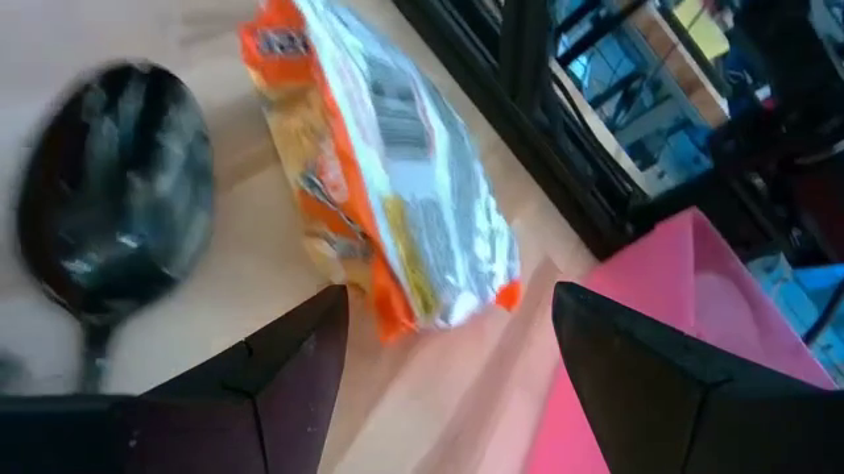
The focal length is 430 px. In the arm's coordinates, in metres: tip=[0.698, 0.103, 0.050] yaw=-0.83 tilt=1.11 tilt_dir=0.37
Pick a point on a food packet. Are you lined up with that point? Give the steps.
Food packet: pixel (409, 236)
Where the gripper would land if lowered straight down: (442, 318)
Error right in the image ≈ -0.017 m
Error up in the image ≈ 0.014 m
Image right, in the arm's axes = (cos(yaw), sin(yaw)) = (cos(-0.83), sin(-0.83)) = (0.675, -0.738)
Image up, in the arm's axes = (-sin(yaw), cos(yaw)) = (0.738, 0.675)
Move = error right * image right + error up * image up = -0.017 * (0.675, -0.738) + 0.014 * (0.738, 0.675) = (-0.001, 0.022) m
Target = tip + move = (0.698, 0.103) + (-0.001, 0.022) = (0.697, 0.125) m
Distance to move = sqrt((-0.001)^2 + 0.022^2) = 0.022 m
Lined up (within 0.02 m)? 0.022 >= 0.02, so no
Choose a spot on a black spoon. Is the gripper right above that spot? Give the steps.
Black spoon: pixel (115, 206)
Where the gripper would land if lowered straight down: (442, 318)
Error right in the image ≈ -0.079 m
Error up in the image ≈ 0.011 m
Image right, in the arm's axes = (cos(yaw), sin(yaw)) = (cos(-0.83), sin(-0.83)) = (0.675, -0.738)
Image up, in the arm's axes = (-sin(yaw), cos(yaw)) = (0.738, 0.675)
Move = error right * image right + error up * image up = -0.079 * (0.675, -0.738) + 0.011 * (0.738, 0.675) = (-0.045, 0.066) m
Target = tip + move = (0.698, 0.103) + (-0.045, 0.066) = (0.653, 0.169) m
Distance to move = sqrt((-0.045)^2 + 0.066^2) = 0.080 m
Lined up (within 0.02 m)? 0.080 >= 0.02, so no
